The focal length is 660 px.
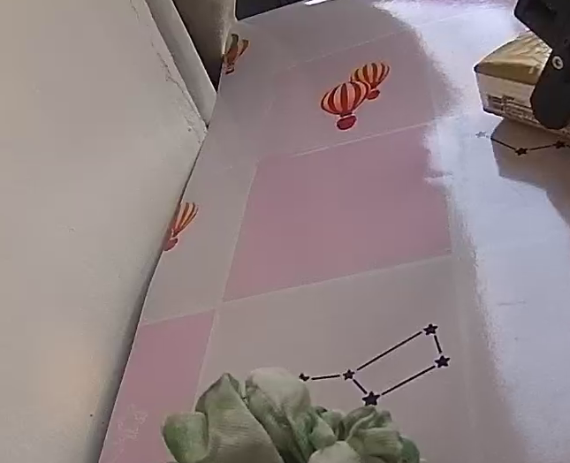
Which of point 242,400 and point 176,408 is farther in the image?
point 176,408

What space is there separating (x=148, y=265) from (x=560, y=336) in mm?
198

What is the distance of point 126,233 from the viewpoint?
31.0cm

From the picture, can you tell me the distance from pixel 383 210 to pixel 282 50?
21.5cm

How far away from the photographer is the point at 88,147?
0.293 metres

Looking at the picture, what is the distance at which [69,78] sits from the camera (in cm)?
28.5

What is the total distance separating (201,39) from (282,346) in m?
0.291

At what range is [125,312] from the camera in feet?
0.968

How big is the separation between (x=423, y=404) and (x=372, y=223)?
0.330 ft

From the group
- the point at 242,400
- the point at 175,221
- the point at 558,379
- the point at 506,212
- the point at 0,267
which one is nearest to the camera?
the point at 242,400

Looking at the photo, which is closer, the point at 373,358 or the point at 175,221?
the point at 373,358

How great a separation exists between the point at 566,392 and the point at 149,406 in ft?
0.513

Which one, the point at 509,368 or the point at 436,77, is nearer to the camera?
the point at 509,368

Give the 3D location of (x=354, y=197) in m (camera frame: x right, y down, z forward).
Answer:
(0.032, -0.016, 0.304)

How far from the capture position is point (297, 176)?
1.108ft

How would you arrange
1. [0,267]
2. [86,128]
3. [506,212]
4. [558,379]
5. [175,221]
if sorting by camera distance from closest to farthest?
[558,379], [0,267], [506,212], [86,128], [175,221]

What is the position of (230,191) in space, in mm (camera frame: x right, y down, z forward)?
(-29, -21, 349)

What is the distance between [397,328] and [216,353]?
0.074 metres

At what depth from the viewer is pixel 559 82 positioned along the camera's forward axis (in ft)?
0.781

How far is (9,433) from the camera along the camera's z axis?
0.694 ft

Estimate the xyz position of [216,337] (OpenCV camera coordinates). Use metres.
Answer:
(-0.028, 0.042, 0.268)

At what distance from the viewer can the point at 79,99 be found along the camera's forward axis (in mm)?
292

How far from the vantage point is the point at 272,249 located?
0.977ft
